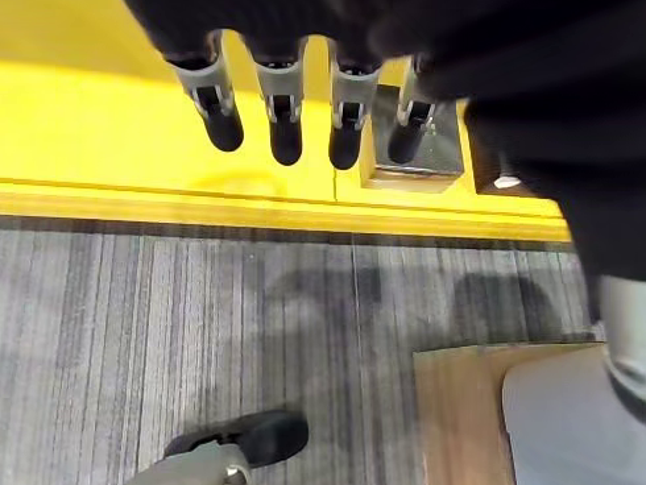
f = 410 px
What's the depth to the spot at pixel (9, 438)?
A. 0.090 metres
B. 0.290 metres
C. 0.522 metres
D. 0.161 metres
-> C
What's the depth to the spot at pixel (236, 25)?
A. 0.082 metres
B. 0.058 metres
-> A
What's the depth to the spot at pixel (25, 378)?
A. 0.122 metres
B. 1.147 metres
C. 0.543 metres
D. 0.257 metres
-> C
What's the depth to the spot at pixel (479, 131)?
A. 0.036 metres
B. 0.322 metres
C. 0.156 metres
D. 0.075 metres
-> D
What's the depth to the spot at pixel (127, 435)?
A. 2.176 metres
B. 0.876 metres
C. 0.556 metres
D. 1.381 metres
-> C
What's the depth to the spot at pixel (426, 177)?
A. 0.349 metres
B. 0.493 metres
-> B
